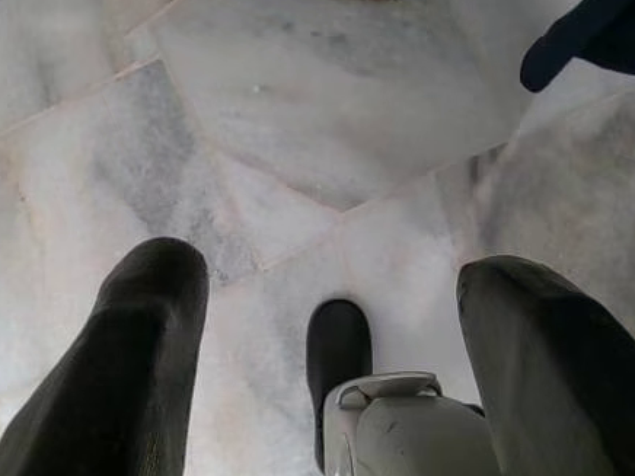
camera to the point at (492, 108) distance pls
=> I'd say 65.5 cm.
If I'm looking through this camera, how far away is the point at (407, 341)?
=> Roughly 64.8 cm.
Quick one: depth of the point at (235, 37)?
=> The depth is 64.8 cm.
